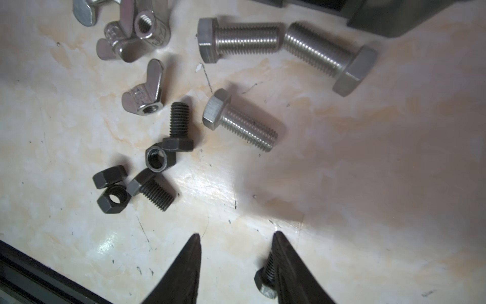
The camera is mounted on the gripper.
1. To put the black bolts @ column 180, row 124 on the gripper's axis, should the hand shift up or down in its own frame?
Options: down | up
up
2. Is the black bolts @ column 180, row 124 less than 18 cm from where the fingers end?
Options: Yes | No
Yes
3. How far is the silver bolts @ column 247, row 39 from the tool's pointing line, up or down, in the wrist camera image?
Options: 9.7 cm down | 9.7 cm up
9.7 cm up
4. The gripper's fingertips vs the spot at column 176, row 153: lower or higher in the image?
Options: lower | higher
lower
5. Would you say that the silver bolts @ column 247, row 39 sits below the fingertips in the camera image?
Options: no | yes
no
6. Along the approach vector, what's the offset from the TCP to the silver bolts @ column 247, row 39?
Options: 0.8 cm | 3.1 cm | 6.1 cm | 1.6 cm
6.1 cm
